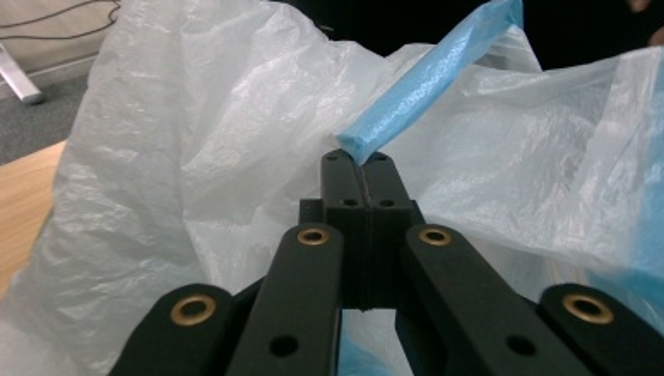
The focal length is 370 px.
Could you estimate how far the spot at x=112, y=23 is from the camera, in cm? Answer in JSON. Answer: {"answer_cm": 174.8}
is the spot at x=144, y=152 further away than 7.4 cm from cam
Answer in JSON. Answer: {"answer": true}
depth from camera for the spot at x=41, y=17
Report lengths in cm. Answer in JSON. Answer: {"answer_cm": 169.4}
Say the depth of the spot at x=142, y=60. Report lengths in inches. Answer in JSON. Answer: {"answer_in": 5.7}
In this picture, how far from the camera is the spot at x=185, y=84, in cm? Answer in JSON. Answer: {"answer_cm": 14.3}
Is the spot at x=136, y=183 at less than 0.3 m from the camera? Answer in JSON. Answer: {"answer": true}
